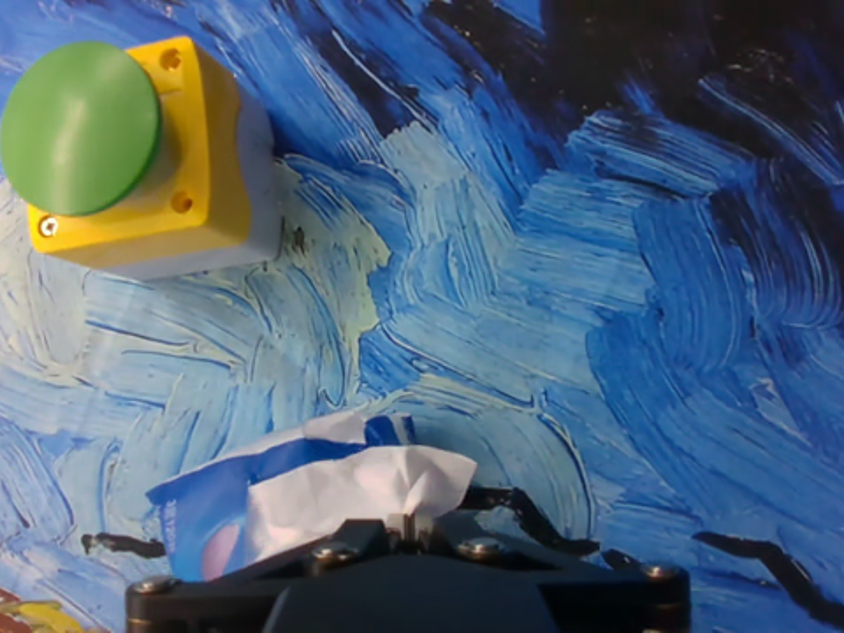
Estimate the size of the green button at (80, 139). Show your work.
Actual size: about 5.8 cm
Edge pixels: (80, 43), (80, 215)
Size in pixels = 215 - 43 = 172 px
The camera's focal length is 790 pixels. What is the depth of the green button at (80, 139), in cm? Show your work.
Distance = focal length * actual size / size in pixels = 790 * 5.8 / 172 = 26.6 cm
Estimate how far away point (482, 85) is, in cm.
32.1
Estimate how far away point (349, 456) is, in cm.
25.4
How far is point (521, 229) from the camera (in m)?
0.309
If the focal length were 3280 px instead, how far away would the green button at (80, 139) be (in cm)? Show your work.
Distance = focal length * actual size / size in pixels = 3280 * 5.8 / 172 = 110.6 cm
